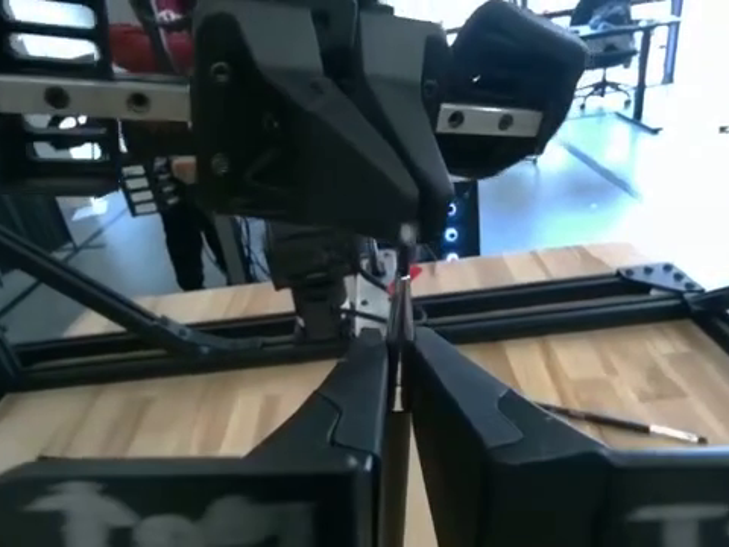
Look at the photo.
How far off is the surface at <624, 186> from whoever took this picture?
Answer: approx. 2.86m
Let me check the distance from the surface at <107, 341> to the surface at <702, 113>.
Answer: approx. 4.28m
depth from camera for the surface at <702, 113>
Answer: approx. 3.58m
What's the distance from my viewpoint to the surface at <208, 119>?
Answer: approx. 0.13m
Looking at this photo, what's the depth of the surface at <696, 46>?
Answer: approx. 3.68m
